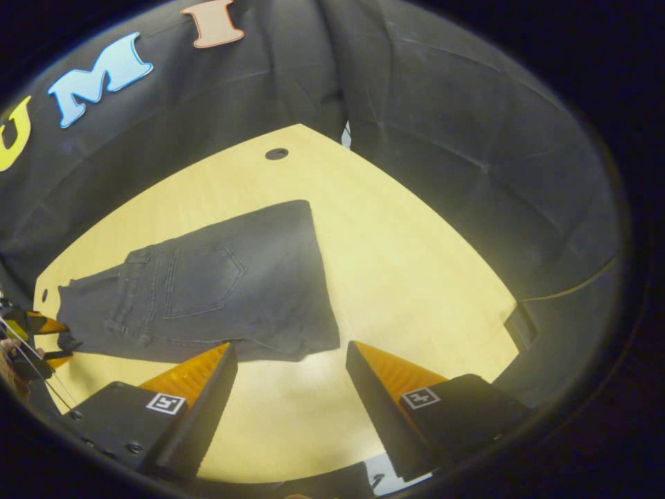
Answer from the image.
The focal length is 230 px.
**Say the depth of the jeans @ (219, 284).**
Approximately 9.3 inches.

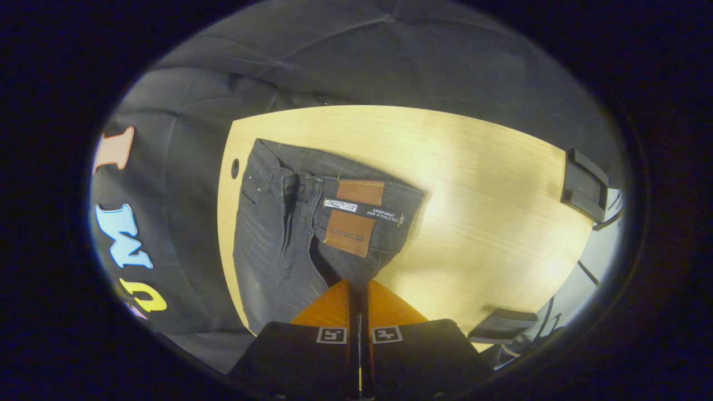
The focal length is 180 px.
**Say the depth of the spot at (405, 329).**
Approximately 2.4 inches.

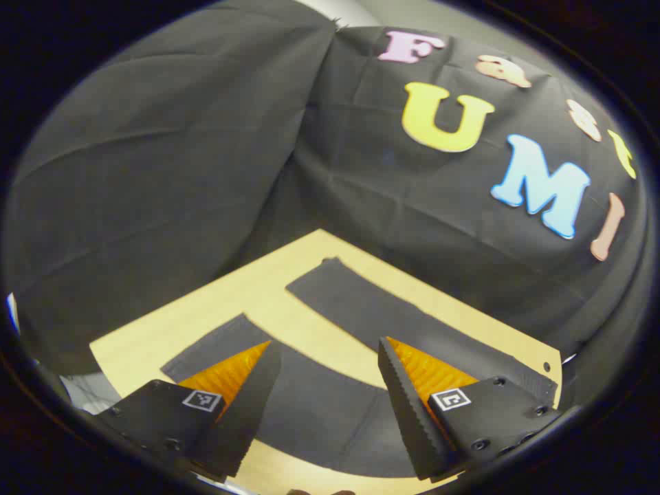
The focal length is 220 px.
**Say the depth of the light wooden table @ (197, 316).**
Approximately 15.8 inches.

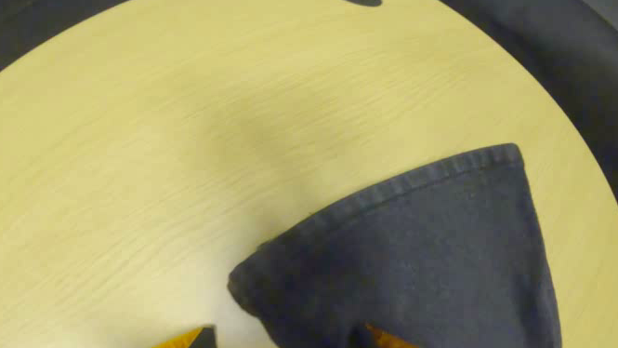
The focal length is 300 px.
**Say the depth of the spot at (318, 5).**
Approximately 6.7 inches.

